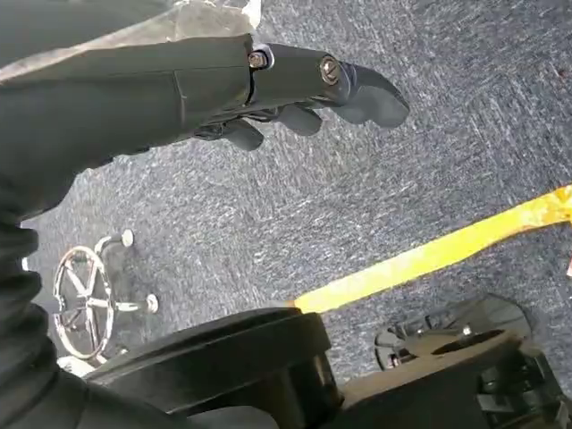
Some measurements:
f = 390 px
Give the 3D distance separating the spot at (407, 296) and the spot at (332, 20). No need to be exact. 56 cm.
Estimate depth: the spot at (407, 296). No need to be exact. 63 cm.
quick q: the spot at (256, 197) farther from cam than the spot at (334, 184)? Yes.
Please report the distance between the lens and the spot at (556, 241). No need to be exact. 52 cm.
Tell me the distance between the camera and the spot at (468, 172). No need to be exact. 59 cm.
The spot at (407, 58) or the spot at (332, 20): which one is nearer the camera? The spot at (407, 58).
How far is the spot at (468, 172) to the spot at (256, 197)? No need to be exact. 43 cm.
